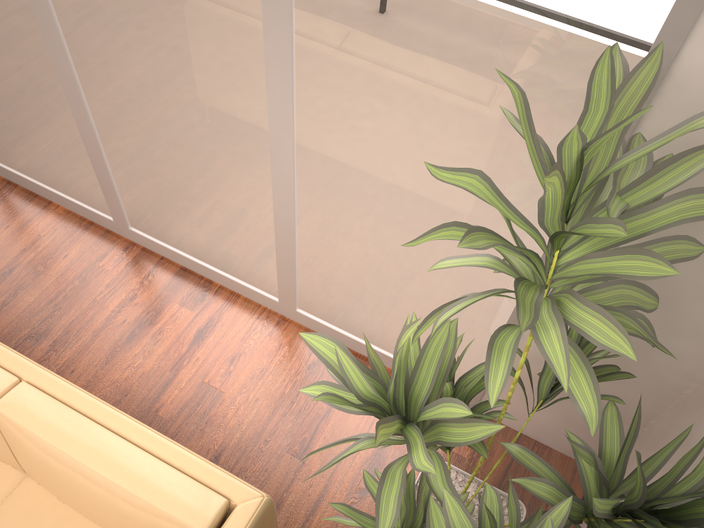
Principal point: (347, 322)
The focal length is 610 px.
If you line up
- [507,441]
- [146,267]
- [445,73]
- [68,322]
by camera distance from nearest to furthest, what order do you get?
[445,73]
[507,441]
[68,322]
[146,267]

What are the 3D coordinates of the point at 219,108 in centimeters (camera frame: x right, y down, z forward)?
(-46, -77, 216)

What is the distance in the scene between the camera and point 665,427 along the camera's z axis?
7.08ft

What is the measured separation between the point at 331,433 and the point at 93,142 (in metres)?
1.70

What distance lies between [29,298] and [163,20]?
1720mm

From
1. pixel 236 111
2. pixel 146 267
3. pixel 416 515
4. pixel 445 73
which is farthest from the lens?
pixel 146 267

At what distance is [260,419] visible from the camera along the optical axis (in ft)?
9.17

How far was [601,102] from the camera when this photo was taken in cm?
100

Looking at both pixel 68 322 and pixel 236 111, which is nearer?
pixel 236 111

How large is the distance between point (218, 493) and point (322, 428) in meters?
1.01

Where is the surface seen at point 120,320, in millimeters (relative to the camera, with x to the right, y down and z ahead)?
(-1134, -11, 3033)

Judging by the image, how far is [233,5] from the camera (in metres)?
1.80

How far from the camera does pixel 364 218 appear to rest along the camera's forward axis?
223 cm

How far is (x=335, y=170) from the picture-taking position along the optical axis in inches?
83.1

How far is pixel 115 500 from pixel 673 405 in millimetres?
1915

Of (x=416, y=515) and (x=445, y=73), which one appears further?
(x=416, y=515)

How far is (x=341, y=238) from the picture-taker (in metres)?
2.39

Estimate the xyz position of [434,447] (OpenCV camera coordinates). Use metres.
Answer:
(0.26, 0.37, 1.82)

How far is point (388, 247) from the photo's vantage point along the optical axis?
2.29m

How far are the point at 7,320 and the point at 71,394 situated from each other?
1336mm

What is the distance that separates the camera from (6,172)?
3.40 m

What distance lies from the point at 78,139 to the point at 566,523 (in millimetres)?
2566

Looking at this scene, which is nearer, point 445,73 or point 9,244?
point 445,73
